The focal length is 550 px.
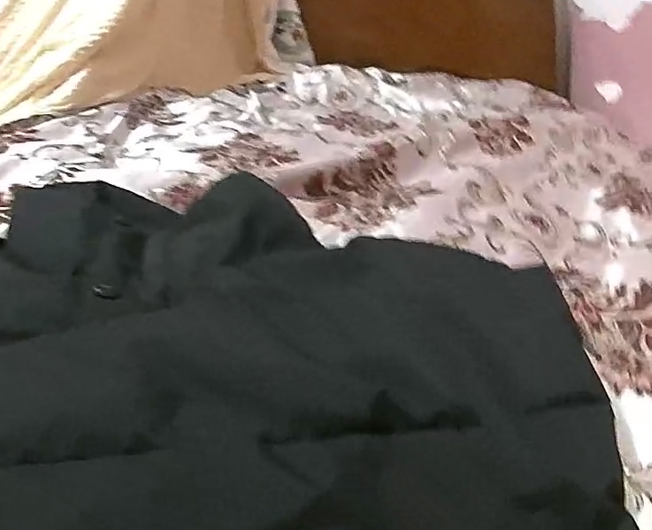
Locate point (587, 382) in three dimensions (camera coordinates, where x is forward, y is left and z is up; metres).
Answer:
(0.256, -0.139, -0.050)

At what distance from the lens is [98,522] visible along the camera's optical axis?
161mm

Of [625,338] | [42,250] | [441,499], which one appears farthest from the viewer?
[625,338]

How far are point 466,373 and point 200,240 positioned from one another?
19.2 centimetres

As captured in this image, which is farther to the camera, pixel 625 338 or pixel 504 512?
pixel 625 338

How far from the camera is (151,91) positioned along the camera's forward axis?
1.008 m

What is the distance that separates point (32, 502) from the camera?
0.167 m

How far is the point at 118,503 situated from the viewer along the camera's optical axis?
16.8 cm

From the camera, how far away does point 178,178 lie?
1.888 ft

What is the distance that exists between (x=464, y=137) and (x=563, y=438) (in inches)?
22.00

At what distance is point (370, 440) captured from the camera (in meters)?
0.207

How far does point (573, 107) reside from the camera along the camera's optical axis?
1.193 meters

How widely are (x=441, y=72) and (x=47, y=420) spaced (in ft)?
4.399

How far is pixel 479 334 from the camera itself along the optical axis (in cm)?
28.5

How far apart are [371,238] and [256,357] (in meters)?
0.162

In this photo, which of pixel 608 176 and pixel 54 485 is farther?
pixel 608 176

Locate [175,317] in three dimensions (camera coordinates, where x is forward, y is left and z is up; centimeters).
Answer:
(24.6, 7.0, -2.4)

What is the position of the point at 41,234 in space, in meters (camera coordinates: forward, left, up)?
(0.339, 0.192, 0.029)

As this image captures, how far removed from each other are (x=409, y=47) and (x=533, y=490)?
128.0 cm

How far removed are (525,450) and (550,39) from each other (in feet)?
4.591

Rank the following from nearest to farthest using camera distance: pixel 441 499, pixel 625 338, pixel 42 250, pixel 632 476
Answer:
1. pixel 441 499
2. pixel 632 476
3. pixel 42 250
4. pixel 625 338

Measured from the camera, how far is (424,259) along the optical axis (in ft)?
1.140
